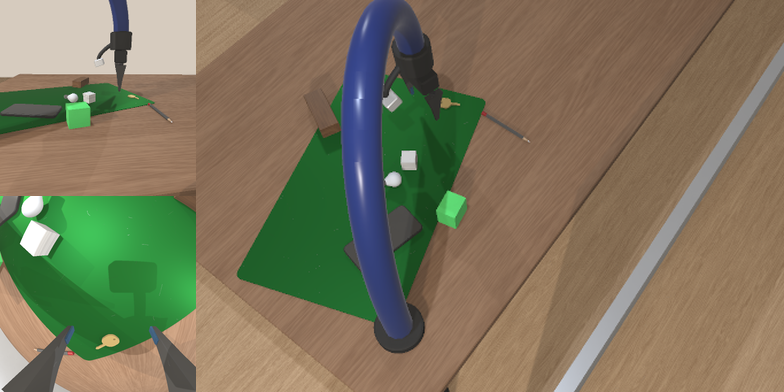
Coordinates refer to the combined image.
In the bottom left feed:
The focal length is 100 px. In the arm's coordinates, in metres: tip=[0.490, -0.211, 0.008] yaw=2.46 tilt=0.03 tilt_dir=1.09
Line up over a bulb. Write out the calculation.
Bulb: pixel (37, 209)
Where the gripper would land: (111, 313)
Error right in the image ≈ -0.088 m
Error up in the image ≈ 0.142 m
Image right, in the arm's axes = (cos(yaw), sin(yaw)) = (cos(2.46), sin(2.46)) = (-0.777, 0.630)
Image up, in the arm's axes = (-sin(yaw), cos(yaw)) = (-0.630, -0.777)
Move = error right × image right + error up × image up = -0.088 × (-0.777, 0.630) + 0.142 × (-0.630, -0.777) = (-0.021, -0.166) m
New position = tip + move = (0.490, -0.211) + (-0.021, -0.166) = (0.469, -0.377) m
Length of the move = √((-0.021)² + (-0.166)²) = 0.167 m
Lined up before moving (within 0.02 m)? 0.167 ≥ 0.02, so no
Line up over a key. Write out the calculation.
Key: pixel (109, 341)
Where the gripper would land: (111, 313)
Error right in the image ≈ -0.003 m
Error up in the image ≈ -0.052 m
Image right, in the arm's axes = (cos(yaw), sin(yaw)) = (cos(2.46), sin(2.46)) = (-0.777, 0.630)
Image up, in the arm's axes = (-sin(yaw), cos(yaw)) = (-0.630, -0.777)
Move = error right × image right + error up × image up = -0.003 × (-0.777, 0.630) + (-0.052) × (-0.630, -0.777) = (0.035, 0.039) m
New position = tip + move = (0.490, -0.211) + (0.035, 0.039) = (0.525, -0.172) m
Length of the move = √(0.035² + 0.039²) = 0.052 m
Lined up before moving (within 0.02 m)? 0.052 ≥ 0.02, so no
